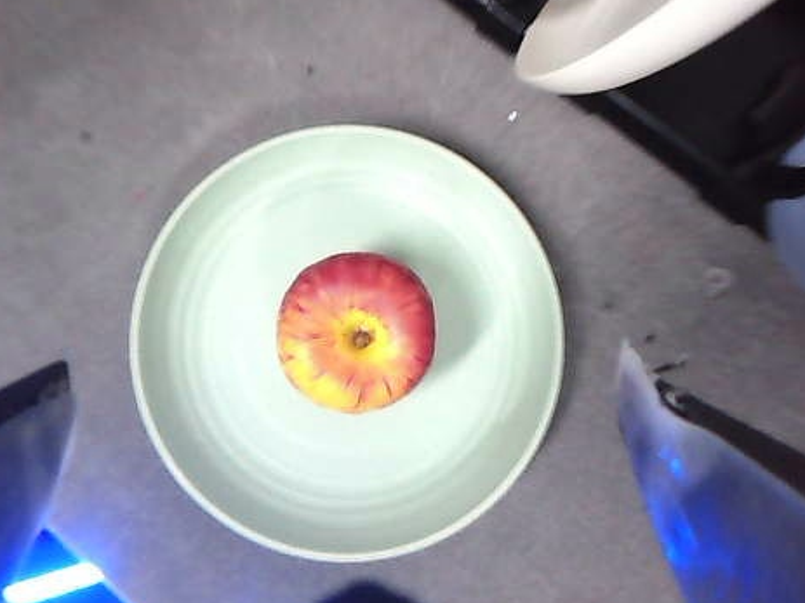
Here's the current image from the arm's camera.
In the approach direction, what's the distance between the fingertips and the green plate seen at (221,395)? A rough figure will do.
=> Still 8 inches.
Camera distance of the apple? A rough figure will do.
=> About 13 inches.
From the wrist camera view, is the green plate on the gripper's left side? Reply YES or NO.
=> YES
need the TCP aimed at the green plate, camera frame up or down?
=> Direction: down.
